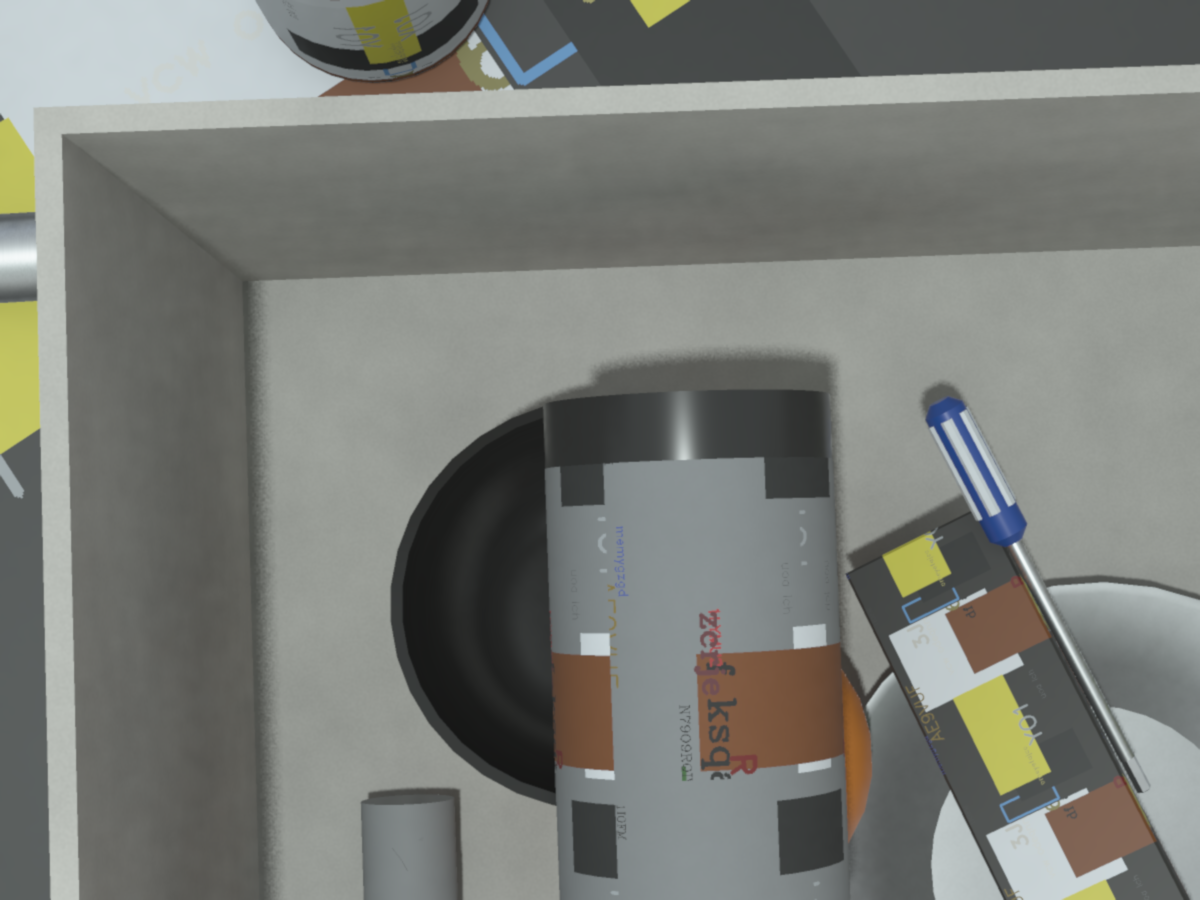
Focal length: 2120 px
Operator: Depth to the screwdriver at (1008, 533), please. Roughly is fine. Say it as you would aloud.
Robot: Fifty-seven centimetres.
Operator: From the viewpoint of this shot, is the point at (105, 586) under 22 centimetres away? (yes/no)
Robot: No.
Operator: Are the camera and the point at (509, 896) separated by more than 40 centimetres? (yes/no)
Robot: Yes.
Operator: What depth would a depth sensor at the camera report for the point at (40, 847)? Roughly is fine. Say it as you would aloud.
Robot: Sixty-four centimetres.
